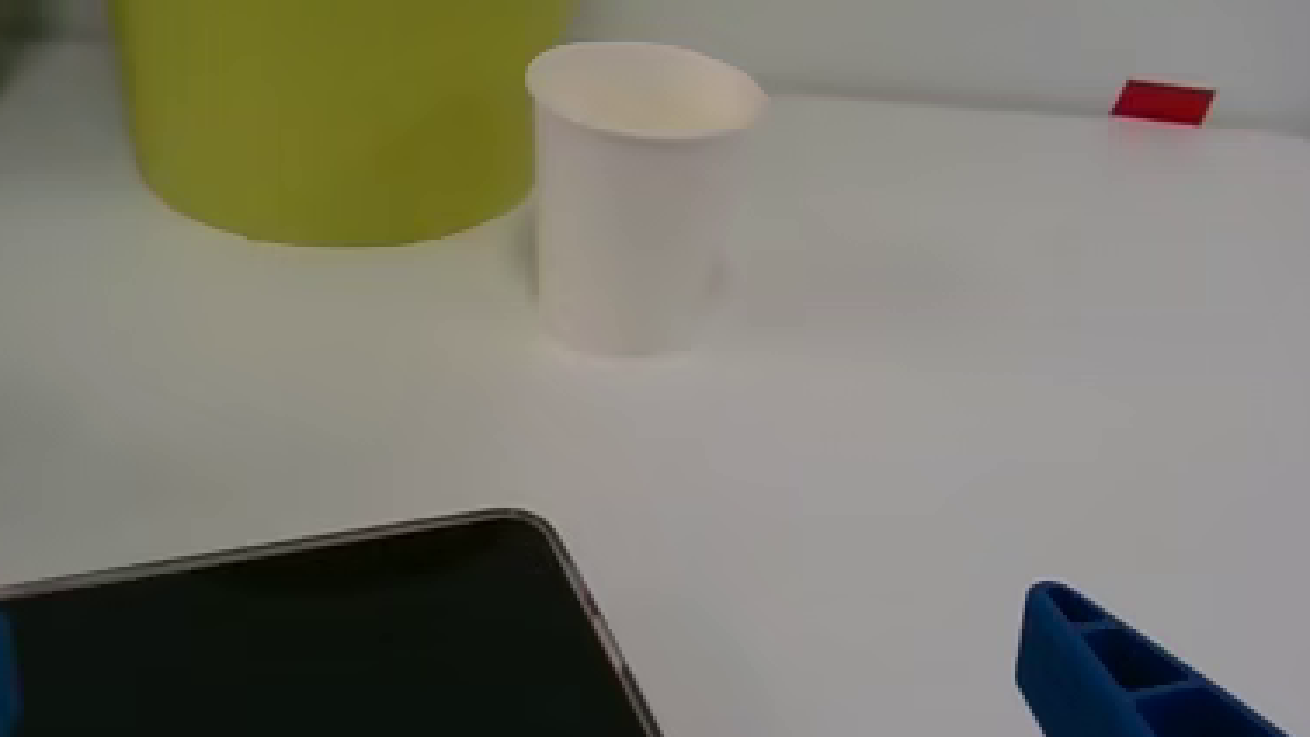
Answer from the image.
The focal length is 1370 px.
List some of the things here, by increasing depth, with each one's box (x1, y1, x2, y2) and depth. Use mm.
- white paper cup: [525, 42, 768, 355]; 381 mm
- red tape piece: [1112, 80, 1216, 125]; 642 mm

